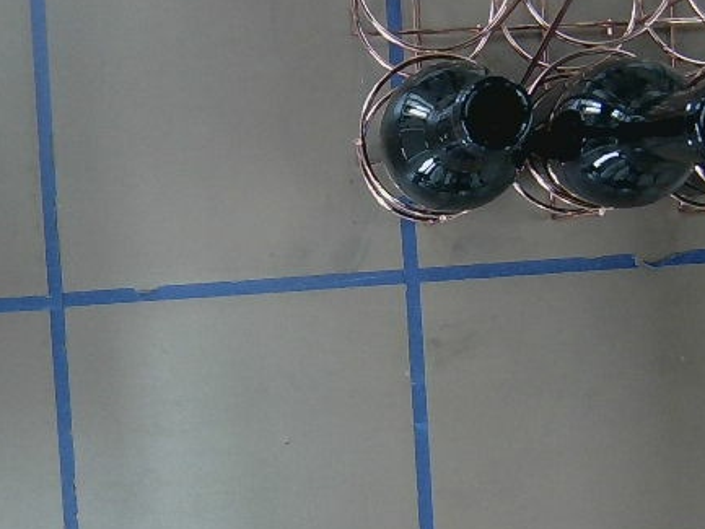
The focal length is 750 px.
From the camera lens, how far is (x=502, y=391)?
517 mm

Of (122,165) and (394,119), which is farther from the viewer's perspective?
(122,165)

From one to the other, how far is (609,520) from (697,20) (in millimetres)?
349

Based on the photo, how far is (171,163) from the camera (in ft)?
1.71

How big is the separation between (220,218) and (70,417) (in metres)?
0.17

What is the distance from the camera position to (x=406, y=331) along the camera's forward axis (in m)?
0.52

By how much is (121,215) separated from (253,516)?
0.745 ft

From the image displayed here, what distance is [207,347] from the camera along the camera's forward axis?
20.50 inches

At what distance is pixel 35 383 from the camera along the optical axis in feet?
1.72

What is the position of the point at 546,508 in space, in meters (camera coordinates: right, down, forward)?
(0.134, 0.169, 0.517)

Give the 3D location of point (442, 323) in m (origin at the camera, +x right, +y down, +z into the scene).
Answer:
(0.062, 0.041, 0.518)

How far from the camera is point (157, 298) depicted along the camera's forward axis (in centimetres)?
52.1

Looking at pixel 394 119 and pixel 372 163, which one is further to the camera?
pixel 372 163

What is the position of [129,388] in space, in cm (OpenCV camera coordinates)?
(-15.4, 8.6, 52.2)

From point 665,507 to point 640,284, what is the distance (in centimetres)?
15.6

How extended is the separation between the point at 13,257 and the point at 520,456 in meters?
0.38

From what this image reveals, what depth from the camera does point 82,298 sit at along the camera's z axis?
52.2cm

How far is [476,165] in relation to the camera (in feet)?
1.10

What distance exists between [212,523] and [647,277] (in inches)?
13.59

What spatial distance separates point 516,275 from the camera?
1.696 feet
